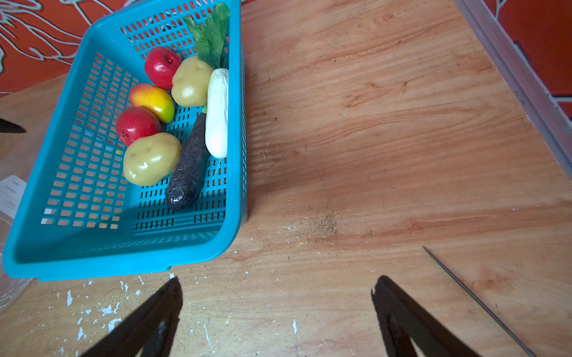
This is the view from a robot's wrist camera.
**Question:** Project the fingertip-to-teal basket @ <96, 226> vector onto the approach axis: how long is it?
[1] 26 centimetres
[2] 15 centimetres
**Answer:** [2]

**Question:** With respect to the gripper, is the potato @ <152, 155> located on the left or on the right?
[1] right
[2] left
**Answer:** [2]

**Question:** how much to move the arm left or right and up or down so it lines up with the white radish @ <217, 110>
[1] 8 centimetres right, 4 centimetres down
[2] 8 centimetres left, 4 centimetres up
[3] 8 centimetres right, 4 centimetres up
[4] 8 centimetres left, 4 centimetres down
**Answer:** [2]

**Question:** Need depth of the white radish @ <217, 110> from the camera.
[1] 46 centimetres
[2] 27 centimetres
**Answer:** [2]

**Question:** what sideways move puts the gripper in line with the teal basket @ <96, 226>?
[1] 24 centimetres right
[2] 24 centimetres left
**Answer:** [2]

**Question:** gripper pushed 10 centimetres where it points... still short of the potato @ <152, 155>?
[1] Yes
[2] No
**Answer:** [1]

